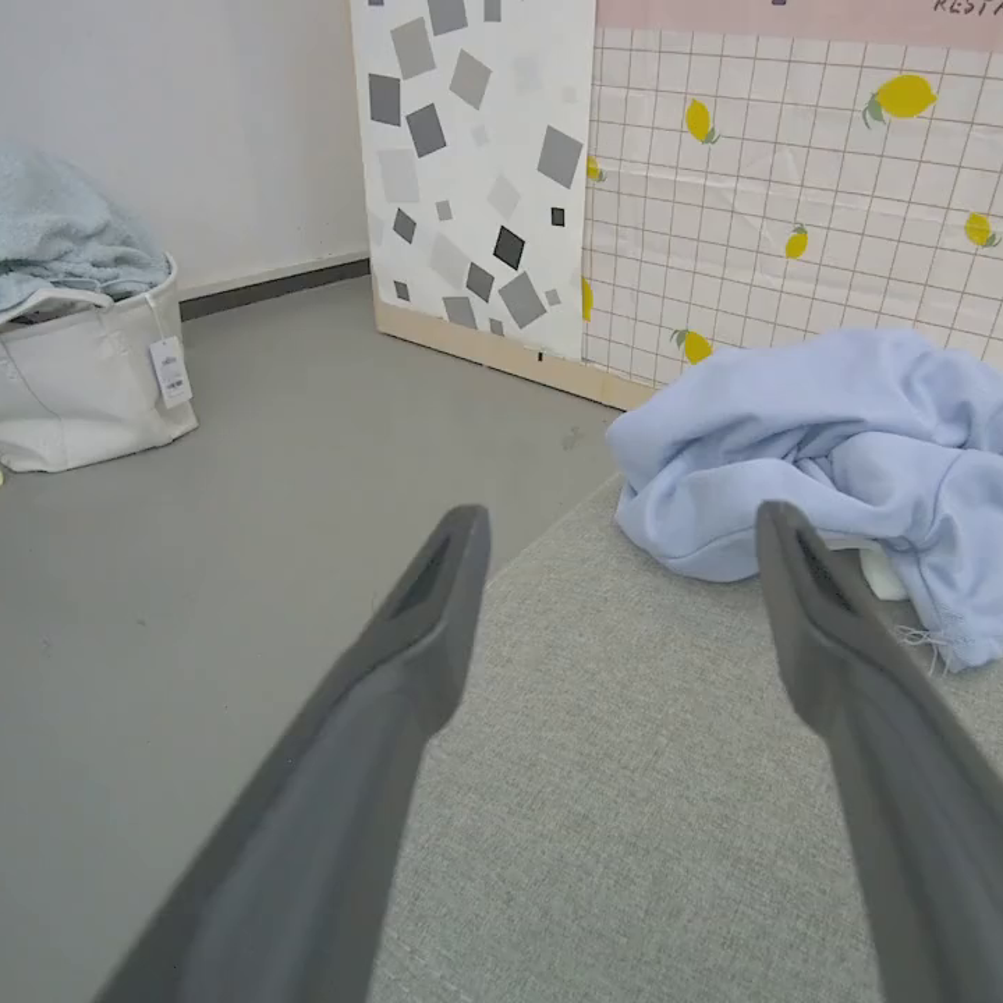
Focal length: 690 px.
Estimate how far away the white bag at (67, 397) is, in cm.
98.9
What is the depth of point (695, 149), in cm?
97.0
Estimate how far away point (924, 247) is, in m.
0.866
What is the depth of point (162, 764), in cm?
61.0
